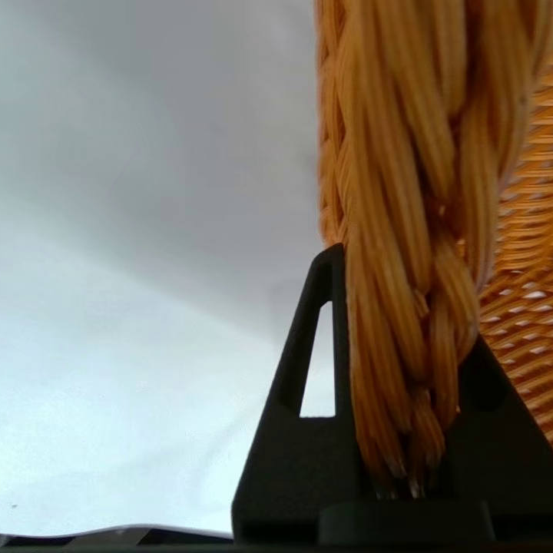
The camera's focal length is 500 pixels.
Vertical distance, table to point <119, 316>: 0 millimeters
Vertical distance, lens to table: 174 millimeters
